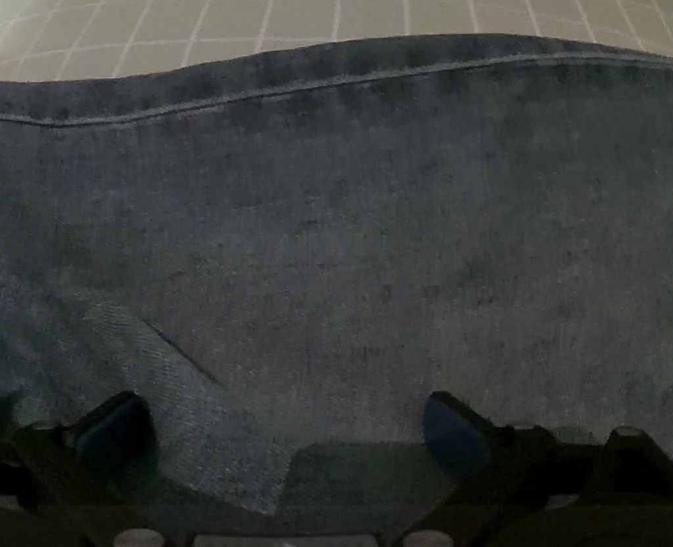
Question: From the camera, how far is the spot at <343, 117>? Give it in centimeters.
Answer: 17.5cm

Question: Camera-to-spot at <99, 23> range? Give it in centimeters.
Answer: 23.5cm

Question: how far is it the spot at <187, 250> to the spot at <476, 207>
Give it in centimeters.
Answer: 10.2cm

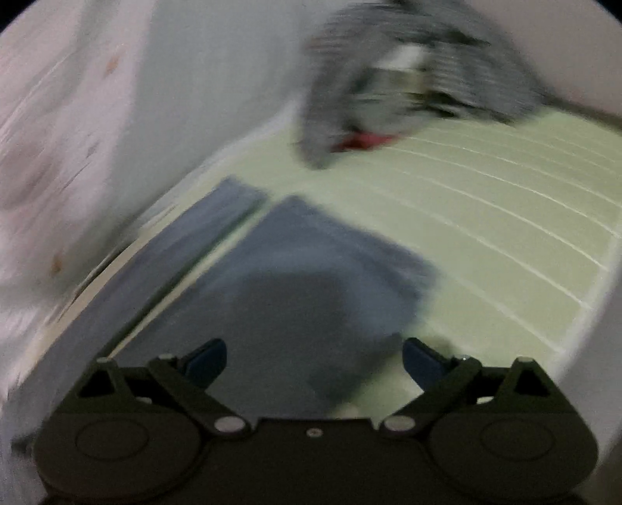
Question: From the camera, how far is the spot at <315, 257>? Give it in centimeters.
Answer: 25.8cm

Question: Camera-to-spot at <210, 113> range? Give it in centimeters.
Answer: 54.7cm

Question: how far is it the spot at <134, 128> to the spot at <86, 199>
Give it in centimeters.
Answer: 18.8cm

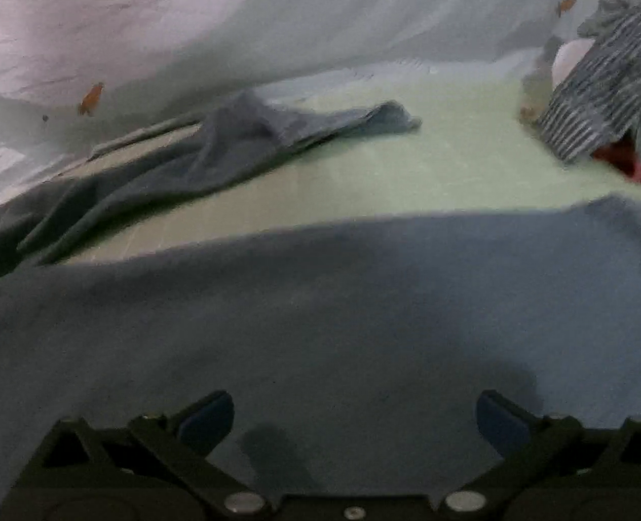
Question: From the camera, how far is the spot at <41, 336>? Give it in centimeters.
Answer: 21.8cm

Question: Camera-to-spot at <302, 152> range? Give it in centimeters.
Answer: 37.9cm

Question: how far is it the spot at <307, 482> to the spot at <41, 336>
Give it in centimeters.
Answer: 22.3cm

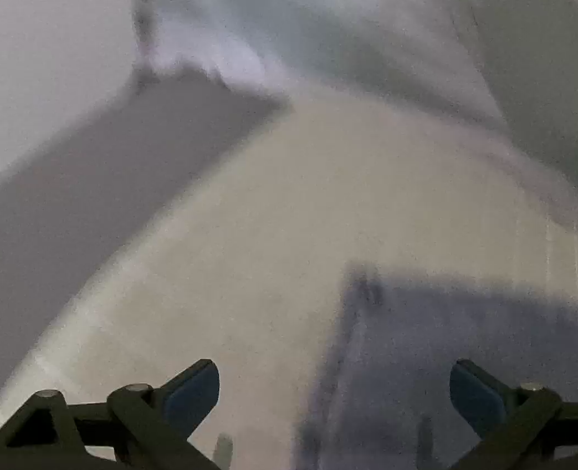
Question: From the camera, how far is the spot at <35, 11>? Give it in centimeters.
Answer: 30.0cm

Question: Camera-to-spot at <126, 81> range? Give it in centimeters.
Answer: 44.4cm

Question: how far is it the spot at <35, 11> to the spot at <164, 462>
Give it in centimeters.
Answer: 41.5cm

